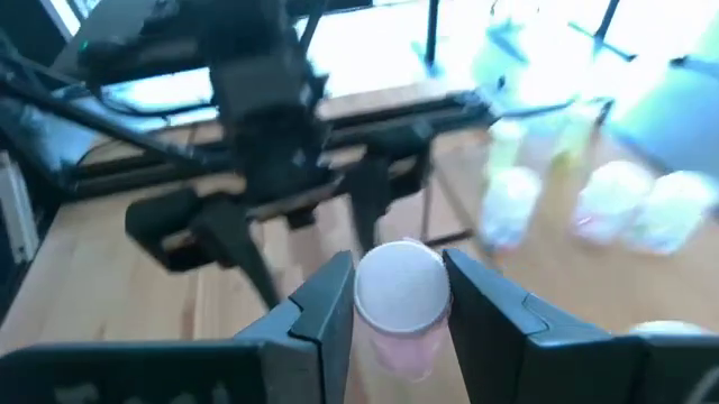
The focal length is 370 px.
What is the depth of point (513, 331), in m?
0.063
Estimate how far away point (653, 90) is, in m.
2.306
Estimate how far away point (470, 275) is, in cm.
8.5
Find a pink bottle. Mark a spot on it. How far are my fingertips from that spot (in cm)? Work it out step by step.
Where the fingertips would meet: pixel (402, 263), depth ≈ 10.9 cm
Pink bottle: pixel (400, 309), depth ≈ 9.0 cm
Ahead = object depth - fingertip depth = 9.0 - 10.9 = -1.9 cm
Right of the fingertips ≈ -0.2 cm
Down from the fingertips ≈ 0.8 cm
Distance = sqrt(ahead^2 + right^2 + down^2) = sqrt((-1.9)^2 + (-0.2)^2 + 0.8^2) = 2.1 cm
